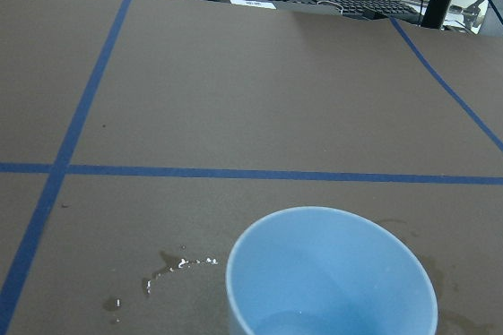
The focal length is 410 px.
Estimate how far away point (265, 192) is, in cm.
30.8
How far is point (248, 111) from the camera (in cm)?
39.1
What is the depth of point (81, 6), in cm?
51.1
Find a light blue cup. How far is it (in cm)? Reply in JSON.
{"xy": [332, 249], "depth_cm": 18.6}
